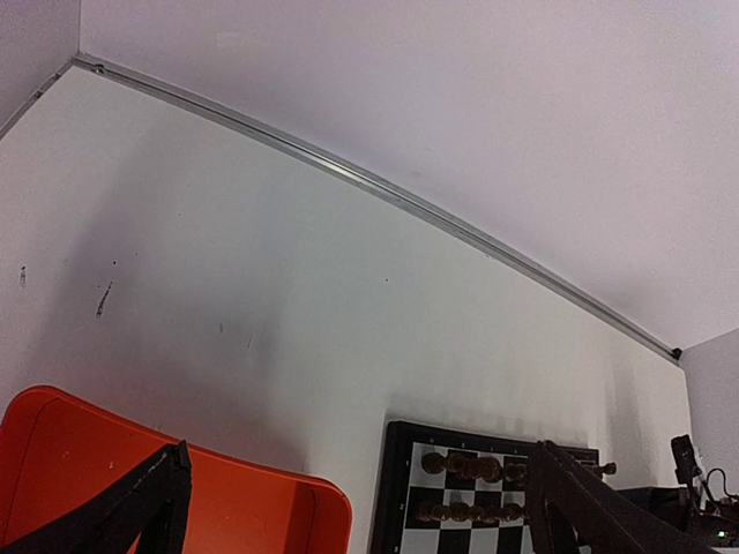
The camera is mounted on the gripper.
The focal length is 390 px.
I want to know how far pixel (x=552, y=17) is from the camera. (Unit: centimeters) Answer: Around 23.3 centimeters.
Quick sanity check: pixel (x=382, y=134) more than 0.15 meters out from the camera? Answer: Yep
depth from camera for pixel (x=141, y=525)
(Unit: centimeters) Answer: Roughly 6.6 centimeters from the viewpoint.
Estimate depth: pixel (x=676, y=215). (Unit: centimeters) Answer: That's 36.6 centimeters.
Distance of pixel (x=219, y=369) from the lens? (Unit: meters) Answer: Pixel (x=219, y=369) sits about 0.239 meters away.
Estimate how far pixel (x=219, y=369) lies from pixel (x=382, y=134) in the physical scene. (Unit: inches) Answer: That's roughly 10.2 inches.
